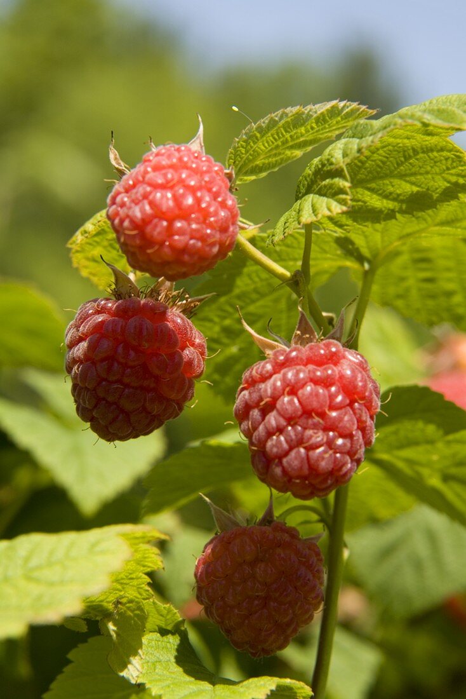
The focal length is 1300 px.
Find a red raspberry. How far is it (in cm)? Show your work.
Position in the image: (307, 417)
Edge pixels: (289, 492), (327, 340)
Size in pixels = √((327 - 289)² + (492 - 340)²) = 157 px
Physical size ≈ 1.9 cm
Distance = focal length × physical size / size in pixels = 1300 × 1.9 / 157 = 15.7 cm
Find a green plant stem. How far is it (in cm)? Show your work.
Position in the image: (336, 533)
Edge pixels: (319, 698), (368, 267)
Size in pixels = √((368 - 319)² + (698 - 267)²) = 434 px
Physical size ≈ 5.8 cm
Distance = focal length × physical size / size in pixels = 1300 × 5.8 / 434 = 17.4 cm
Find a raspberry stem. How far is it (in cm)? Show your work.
Position in the image: (285, 279)
Edge pixels: (238, 235), (331, 328)
Size in pixels = √((331 - 238)² + (328 - 235)²) = 132 px
Physical size ≈ 1.7 cm
Distance = focal length × physical size / size in pixels = 1300 × 1.7 / 132 = 16.7 cm
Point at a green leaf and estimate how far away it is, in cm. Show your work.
Position in the image: (252, 308)
Edge pixels: (214, 389), (289, 236)
Size in pixels = √((289 - 214)² + (389 - 236)²) = 170 px
Physical size ≈ 2.5 cm
Distance = focal length × physical size / size in pixels = 1300 × 2.5 / 170 = 19.1 cm
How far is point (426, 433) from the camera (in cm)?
19.4
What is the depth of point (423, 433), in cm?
19.4
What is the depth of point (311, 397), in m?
0.157
